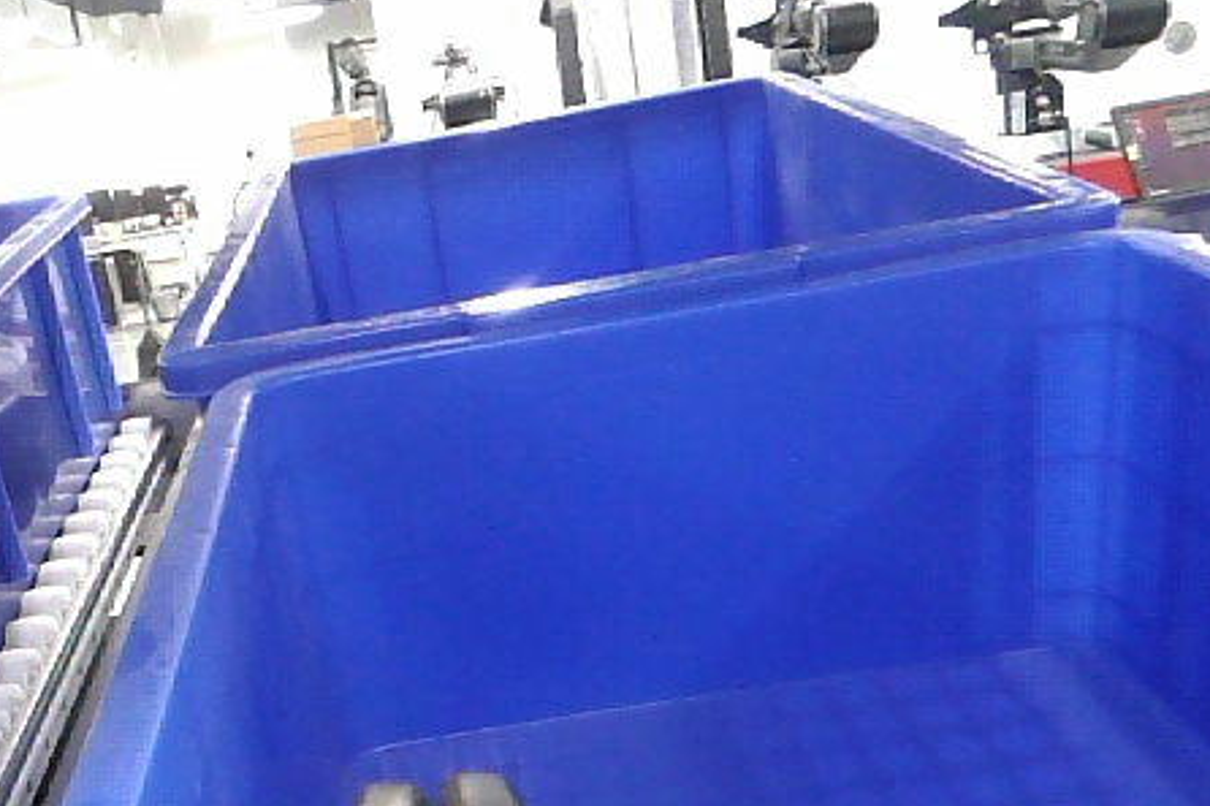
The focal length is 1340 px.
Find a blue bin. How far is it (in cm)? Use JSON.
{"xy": [367, 251], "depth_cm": 90.9}
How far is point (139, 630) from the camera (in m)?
0.311
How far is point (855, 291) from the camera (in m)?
0.462
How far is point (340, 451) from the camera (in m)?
0.477
